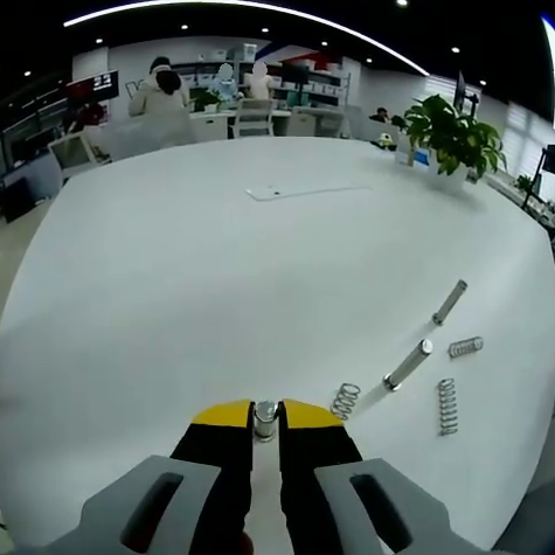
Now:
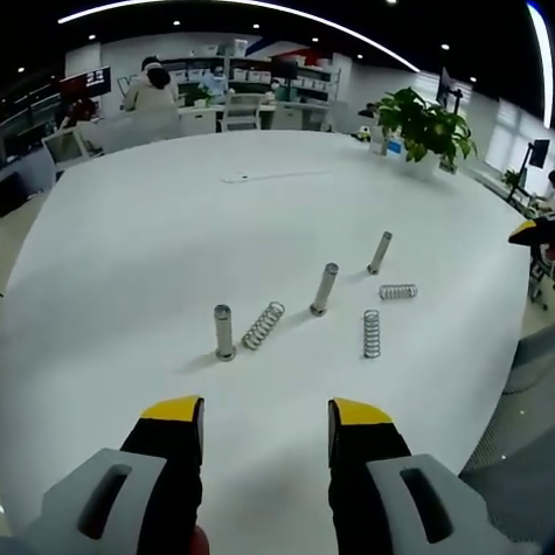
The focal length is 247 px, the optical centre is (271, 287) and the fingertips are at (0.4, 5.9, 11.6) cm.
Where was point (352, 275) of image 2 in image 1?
[418, 329]
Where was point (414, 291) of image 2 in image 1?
[479, 344]
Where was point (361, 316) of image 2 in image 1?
[436, 384]
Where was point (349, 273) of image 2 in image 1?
[415, 327]
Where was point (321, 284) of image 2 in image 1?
[408, 362]
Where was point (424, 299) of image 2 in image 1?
[487, 352]
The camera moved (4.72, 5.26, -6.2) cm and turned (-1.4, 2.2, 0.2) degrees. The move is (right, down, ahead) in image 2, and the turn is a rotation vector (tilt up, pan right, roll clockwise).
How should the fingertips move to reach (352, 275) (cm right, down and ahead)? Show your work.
Match in image 1: (418, 329)
Lens distortion: too large to triangulate
Estimated depth ≈ 29.4 cm
Right of the camera ≈ 10.0 cm
Down from the camera ≈ -1.6 cm
From the fingertips = (right, down, depth) - fingertips = (10.0, -1.6, 29.4) - (0.4, 5.9, 11.6) = (9.6, -7.5, 17.8) cm
Would the fingertips close on that exact spot? no
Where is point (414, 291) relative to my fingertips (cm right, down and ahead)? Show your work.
Match in image 1: (479, 344)
Lens distortion: too large to triangulate
Estimated depth ≈ 27.3 cm
Right of the camera ≈ 17.9 cm
Down from the camera ≈ 0.4 cm
From the fingertips = (right, down, depth) - fingertips = (17.9, 0.4, 27.3) - (0.4, 5.9, 11.6) = (17.5, -5.5, 15.7) cm
Would the fingertips close on that exact spot? no
